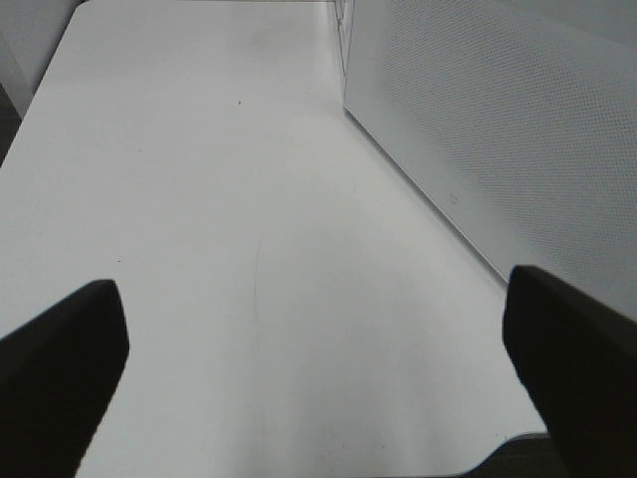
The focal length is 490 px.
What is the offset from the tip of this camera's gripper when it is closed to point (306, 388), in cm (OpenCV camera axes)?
(-0.7, 9.1, 23.1)

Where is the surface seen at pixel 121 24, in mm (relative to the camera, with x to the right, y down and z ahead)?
(-254, -251, 646)

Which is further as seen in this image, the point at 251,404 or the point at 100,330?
the point at 251,404

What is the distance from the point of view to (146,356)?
365 millimetres

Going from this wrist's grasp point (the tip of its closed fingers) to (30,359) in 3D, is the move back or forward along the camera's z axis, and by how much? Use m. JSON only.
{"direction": "back", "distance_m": 0.036}

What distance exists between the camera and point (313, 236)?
1.438ft

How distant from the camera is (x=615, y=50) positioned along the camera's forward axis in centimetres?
25.1

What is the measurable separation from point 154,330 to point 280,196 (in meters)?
0.17

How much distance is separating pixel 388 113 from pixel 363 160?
0.191 feet

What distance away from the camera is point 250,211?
45.5 cm

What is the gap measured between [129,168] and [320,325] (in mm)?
250

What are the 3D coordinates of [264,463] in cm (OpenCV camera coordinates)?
(-3.4, 16.0, 32.1)

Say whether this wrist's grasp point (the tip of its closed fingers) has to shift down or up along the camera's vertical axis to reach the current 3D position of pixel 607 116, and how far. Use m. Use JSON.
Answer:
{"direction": "up", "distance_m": 0.086}

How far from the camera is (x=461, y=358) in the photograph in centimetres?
37.0

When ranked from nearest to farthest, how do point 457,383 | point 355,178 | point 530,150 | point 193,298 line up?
point 530,150 → point 457,383 → point 193,298 → point 355,178

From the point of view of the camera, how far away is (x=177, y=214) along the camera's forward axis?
0.45 metres

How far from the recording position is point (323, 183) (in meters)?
0.48

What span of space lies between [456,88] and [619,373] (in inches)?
12.44

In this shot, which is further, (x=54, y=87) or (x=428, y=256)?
(x=54, y=87)

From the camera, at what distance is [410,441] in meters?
0.33

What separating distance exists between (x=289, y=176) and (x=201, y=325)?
172mm

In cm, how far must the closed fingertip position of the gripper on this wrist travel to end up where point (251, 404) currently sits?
24.9

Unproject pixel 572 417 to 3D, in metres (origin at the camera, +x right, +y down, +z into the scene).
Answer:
(0.050, 0.039, 0.097)

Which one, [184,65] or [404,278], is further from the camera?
[184,65]

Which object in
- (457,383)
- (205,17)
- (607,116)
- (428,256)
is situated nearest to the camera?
(607,116)

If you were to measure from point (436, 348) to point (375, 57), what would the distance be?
0.846 ft

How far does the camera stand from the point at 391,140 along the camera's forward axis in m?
0.48
